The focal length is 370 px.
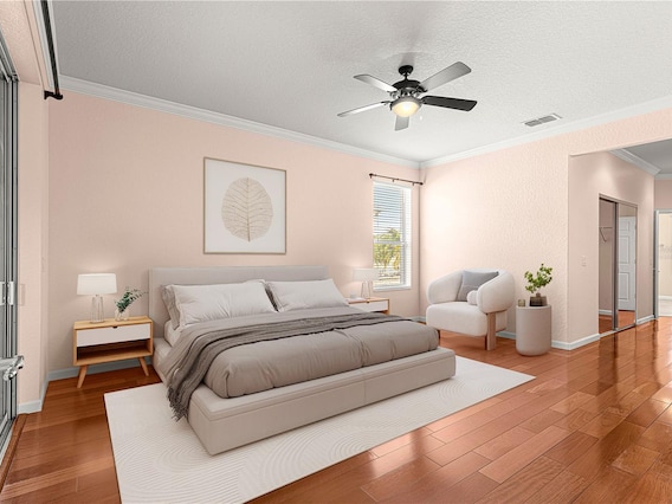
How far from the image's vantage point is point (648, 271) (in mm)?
6773

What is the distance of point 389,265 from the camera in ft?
20.9

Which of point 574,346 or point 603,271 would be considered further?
point 603,271

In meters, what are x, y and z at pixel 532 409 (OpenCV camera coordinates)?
(1.51, 1.21, 2.92)

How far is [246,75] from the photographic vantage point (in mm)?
3406

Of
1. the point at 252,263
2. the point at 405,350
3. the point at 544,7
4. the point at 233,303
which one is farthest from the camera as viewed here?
the point at 252,263

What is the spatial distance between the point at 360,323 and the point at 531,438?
149 centimetres

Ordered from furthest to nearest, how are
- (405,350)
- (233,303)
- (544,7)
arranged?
(233,303), (405,350), (544,7)

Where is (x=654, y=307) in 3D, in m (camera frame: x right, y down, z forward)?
(5.66, 0.98, 6.83)

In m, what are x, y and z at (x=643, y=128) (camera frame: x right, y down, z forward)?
(3.30, -1.33, 4.13)

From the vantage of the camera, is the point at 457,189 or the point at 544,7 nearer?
the point at 544,7

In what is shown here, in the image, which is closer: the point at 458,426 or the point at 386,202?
the point at 458,426

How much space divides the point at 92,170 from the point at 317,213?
2789 mm

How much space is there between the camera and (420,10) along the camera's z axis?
2560 millimetres

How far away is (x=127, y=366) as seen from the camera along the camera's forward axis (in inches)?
149

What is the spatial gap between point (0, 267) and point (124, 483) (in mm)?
1773

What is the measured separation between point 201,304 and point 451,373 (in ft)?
8.06

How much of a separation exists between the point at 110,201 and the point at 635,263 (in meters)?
7.95

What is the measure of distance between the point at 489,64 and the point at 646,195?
5.36 meters

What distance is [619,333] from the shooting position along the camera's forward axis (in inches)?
225

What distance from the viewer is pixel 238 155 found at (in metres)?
4.59

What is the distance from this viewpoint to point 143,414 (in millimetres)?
2721

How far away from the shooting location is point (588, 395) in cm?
321
